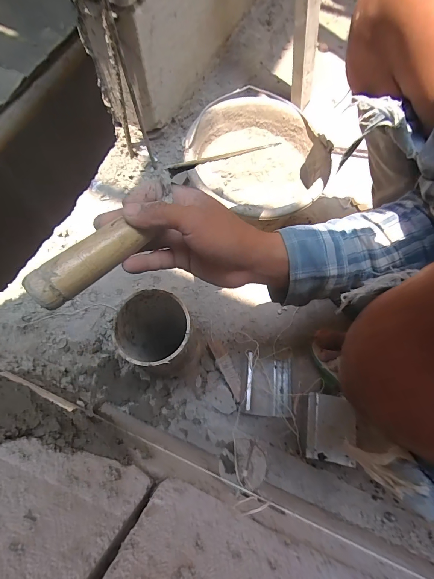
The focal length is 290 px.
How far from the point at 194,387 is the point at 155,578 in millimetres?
384

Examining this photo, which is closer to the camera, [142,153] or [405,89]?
[405,89]

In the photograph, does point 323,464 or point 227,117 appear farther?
point 227,117

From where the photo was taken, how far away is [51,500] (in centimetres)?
10.3

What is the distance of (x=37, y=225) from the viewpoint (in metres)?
1.418

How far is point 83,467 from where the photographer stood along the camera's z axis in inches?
5.70

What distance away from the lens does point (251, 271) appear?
26.2cm

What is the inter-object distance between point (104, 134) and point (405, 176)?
40.36 inches

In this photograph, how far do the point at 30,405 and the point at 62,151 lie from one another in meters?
1.189

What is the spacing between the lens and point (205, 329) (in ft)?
1.720

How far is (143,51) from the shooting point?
1.539 ft

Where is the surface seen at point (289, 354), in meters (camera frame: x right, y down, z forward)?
(0.129, 0.117, 0.512)

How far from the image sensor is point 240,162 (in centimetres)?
52.7

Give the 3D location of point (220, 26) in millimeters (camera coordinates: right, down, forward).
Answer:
(10, -605, 682)

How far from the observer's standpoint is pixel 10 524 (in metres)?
0.082

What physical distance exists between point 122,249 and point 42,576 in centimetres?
20.2

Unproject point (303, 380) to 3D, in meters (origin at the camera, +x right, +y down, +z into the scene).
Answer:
(0.150, 0.159, 0.498)

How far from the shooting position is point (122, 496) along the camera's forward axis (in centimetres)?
13.1

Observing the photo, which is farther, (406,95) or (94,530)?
(406,95)

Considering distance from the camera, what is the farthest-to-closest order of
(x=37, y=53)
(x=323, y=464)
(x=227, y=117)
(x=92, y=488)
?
(x=37, y=53) > (x=227, y=117) > (x=323, y=464) > (x=92, y=488)

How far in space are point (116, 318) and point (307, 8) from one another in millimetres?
676

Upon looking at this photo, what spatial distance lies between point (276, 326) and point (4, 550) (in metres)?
0.490

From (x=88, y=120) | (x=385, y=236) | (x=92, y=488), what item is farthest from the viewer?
(x=88, y=120)
